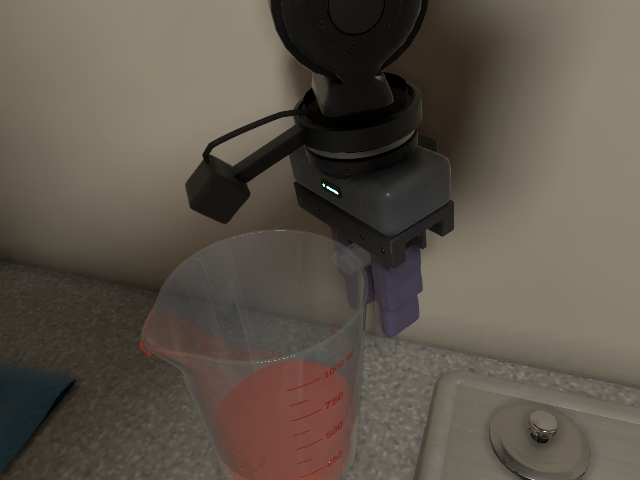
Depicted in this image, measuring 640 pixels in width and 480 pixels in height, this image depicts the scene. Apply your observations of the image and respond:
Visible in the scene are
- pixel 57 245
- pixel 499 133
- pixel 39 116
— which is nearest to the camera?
pixel 499 133

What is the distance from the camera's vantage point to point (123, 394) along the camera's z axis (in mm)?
441

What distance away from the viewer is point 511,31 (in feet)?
0.99

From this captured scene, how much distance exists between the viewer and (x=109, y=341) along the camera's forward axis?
1.632 ft

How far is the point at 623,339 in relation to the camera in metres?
0.39

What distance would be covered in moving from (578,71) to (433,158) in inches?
4.43

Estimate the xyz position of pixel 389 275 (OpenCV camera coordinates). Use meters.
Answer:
(0.043, 0.022, 0.313)

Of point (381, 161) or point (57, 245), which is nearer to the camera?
point (381, 161)

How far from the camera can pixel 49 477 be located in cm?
38.0

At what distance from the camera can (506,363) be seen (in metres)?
0.44

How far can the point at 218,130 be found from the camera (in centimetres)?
41.5

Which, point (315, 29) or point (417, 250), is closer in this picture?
point (315, 29)

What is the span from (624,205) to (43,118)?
48.6 centimetres

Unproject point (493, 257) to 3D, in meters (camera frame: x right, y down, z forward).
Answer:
(0.132, 0.013, 0.390)

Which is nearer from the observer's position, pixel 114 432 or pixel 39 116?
pixel 114 432

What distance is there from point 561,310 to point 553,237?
6.7cm

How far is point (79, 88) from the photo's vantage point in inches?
17.37

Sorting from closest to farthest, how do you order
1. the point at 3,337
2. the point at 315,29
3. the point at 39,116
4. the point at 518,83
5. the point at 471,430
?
the point at 315,29 → the point at 518,83 → the point at 471,430 → the point at 39,116 → the point at 3,337

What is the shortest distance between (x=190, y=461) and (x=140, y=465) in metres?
0.04

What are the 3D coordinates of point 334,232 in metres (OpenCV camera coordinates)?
(0.010, -0.005, 0.343)

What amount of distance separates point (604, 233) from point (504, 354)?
0.14 meters

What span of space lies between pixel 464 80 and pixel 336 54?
0.437ft

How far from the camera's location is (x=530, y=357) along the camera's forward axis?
0.43 metres
